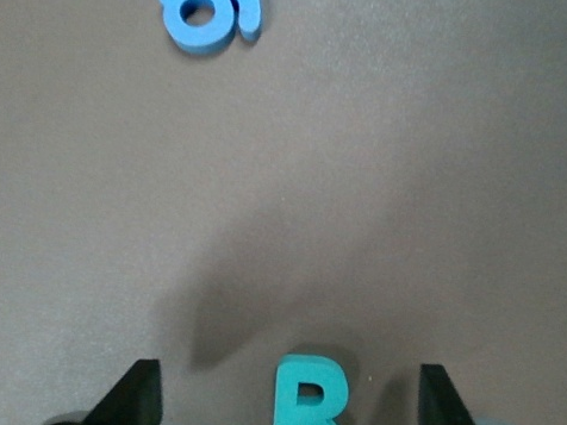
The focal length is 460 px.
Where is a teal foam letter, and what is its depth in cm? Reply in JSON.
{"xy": [306, 413], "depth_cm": 16.0}
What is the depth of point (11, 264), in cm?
16.3
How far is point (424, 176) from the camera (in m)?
0.165
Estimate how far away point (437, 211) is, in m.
0.165
